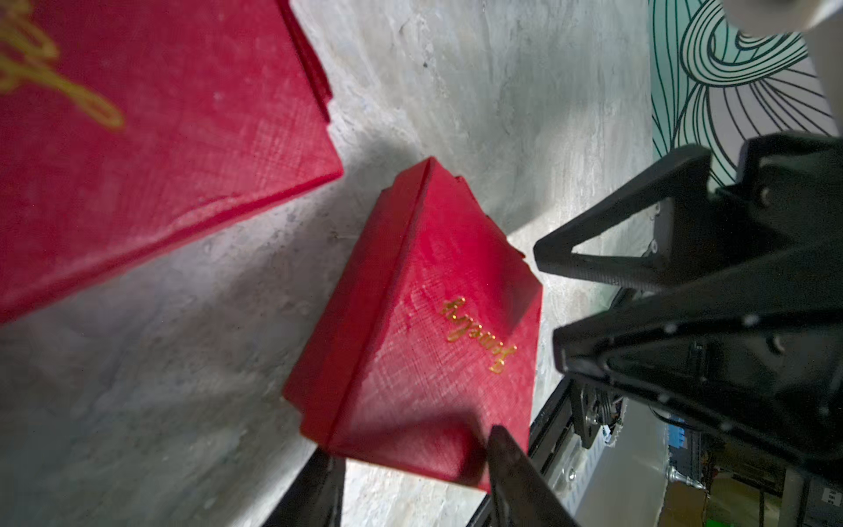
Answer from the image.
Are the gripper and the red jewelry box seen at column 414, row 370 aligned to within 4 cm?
yep
